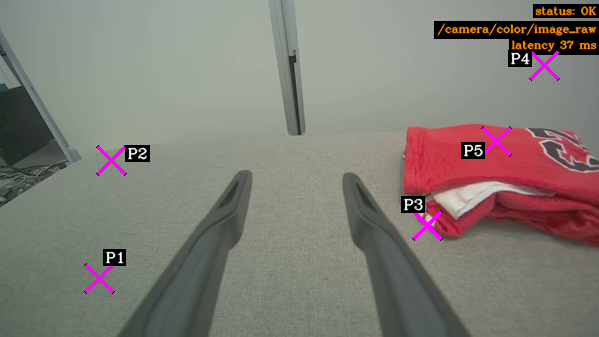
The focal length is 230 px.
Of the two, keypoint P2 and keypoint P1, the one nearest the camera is keypoint P1.
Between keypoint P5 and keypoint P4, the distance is 59 cm.
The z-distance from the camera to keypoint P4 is 58 cm.
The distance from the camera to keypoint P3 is 24 cm.
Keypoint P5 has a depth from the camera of 26 cm.
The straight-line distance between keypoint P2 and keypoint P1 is 37 cm.
